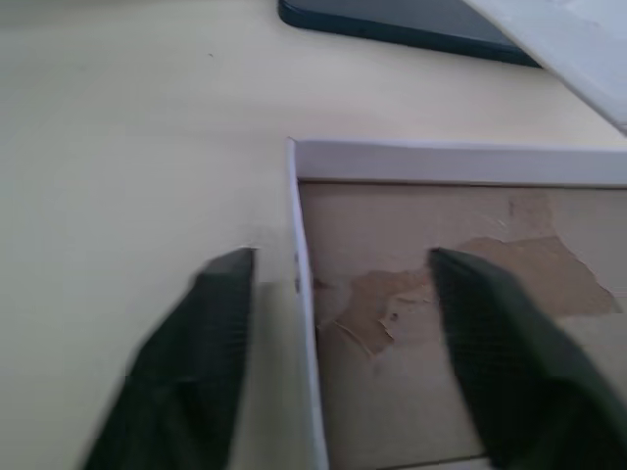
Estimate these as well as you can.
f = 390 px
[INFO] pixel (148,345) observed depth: 3 in.
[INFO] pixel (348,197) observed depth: 5 in.
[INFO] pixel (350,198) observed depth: 5 in.
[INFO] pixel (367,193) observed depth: 5 in.
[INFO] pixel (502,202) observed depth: 6 in.
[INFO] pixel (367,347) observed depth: 4 in.
